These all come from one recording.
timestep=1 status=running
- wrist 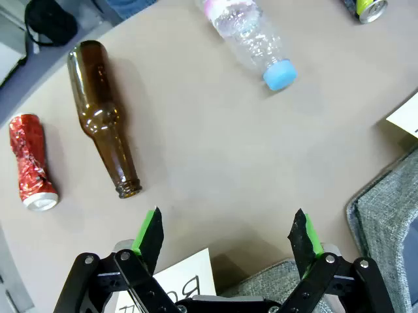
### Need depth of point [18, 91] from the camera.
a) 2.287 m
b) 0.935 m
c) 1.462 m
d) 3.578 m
c)

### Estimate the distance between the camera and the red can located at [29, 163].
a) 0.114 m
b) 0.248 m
b)

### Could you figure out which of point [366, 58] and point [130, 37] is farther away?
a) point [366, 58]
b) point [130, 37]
b)

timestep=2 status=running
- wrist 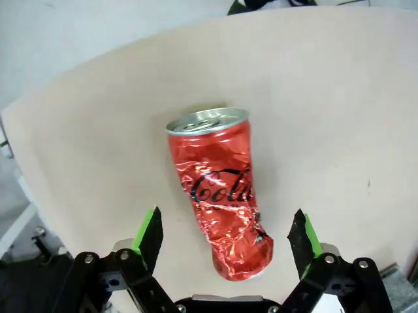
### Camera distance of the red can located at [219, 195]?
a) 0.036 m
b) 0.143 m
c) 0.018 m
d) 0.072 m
b)

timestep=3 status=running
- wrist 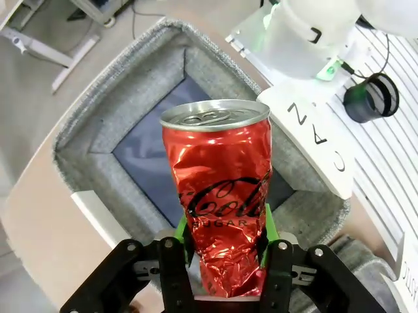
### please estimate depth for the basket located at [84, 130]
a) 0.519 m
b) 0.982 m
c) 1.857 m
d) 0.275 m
d)

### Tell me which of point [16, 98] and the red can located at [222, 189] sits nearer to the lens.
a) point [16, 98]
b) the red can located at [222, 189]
b)

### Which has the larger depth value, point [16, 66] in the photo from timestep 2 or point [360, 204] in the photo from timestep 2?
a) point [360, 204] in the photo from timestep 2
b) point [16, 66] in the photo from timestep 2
b)

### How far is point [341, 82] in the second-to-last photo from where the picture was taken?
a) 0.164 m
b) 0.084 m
a)

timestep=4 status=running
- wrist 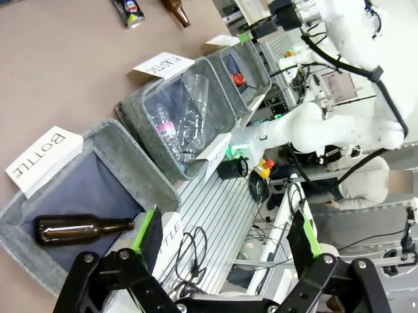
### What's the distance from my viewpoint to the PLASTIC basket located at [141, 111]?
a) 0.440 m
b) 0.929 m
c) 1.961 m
a)

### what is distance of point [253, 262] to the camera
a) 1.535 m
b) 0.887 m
b)

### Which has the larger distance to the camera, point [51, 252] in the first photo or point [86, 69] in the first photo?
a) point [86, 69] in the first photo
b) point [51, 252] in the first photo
b)

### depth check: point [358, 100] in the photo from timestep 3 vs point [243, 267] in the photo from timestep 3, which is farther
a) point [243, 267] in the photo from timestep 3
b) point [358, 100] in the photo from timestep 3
b)

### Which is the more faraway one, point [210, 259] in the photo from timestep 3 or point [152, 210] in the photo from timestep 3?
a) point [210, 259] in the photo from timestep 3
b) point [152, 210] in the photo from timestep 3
b)

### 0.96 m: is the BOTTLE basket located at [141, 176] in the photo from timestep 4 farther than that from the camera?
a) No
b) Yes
a)

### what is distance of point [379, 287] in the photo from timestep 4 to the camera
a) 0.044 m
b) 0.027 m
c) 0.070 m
c)

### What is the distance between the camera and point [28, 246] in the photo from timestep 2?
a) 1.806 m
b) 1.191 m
b)

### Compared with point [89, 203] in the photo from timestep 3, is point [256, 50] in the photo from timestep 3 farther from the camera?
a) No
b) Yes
b)

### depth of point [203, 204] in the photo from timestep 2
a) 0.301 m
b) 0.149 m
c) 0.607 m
b)

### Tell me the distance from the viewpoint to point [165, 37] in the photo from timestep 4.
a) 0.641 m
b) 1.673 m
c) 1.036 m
a)

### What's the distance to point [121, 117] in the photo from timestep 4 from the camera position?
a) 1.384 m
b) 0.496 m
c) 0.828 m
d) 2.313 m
b)

